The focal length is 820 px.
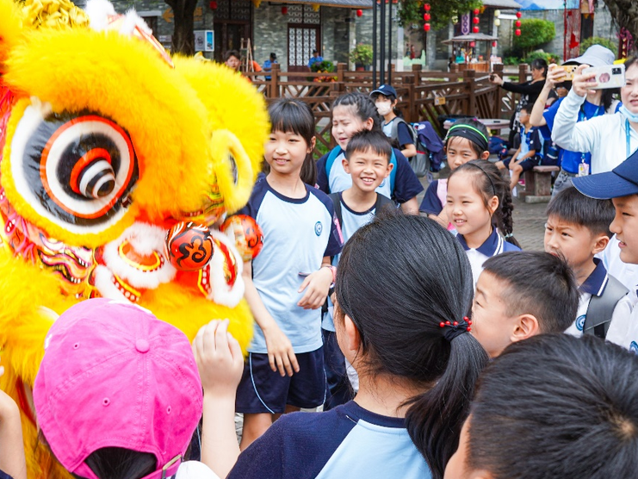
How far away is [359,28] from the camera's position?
87.2ft

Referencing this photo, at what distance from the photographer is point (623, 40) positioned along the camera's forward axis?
1277 cm

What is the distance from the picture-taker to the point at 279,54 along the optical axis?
24582mm

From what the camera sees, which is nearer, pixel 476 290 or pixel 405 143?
pixel 476 290

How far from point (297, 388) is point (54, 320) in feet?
4.95

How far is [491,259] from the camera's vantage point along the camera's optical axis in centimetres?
225

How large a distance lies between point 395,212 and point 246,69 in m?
17.8

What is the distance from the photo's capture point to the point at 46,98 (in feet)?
5.70

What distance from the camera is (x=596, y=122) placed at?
400 cm

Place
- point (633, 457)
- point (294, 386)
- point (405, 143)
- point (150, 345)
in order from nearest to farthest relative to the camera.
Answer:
point (633, 457), point (150, 345), point (294, 386), point (405, 143)

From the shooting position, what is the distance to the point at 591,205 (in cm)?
281

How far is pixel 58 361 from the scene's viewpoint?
46.4 inches

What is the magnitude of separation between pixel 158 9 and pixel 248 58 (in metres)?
3.13

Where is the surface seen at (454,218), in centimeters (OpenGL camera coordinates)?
(50, 8, -305)

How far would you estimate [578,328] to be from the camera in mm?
2661

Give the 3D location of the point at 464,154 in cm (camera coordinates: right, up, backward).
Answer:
(77, 45, -443)

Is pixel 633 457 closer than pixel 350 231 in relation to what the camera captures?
Yes

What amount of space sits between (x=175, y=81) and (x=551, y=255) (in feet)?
3.65

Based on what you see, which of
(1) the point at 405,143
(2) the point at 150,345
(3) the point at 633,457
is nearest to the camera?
(3) the point at 633,457

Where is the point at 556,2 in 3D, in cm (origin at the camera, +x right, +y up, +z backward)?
(700, 701, -2472)

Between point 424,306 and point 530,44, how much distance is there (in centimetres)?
3453

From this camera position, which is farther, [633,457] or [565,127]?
[565,127]

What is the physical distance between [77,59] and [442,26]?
19922 millimetres
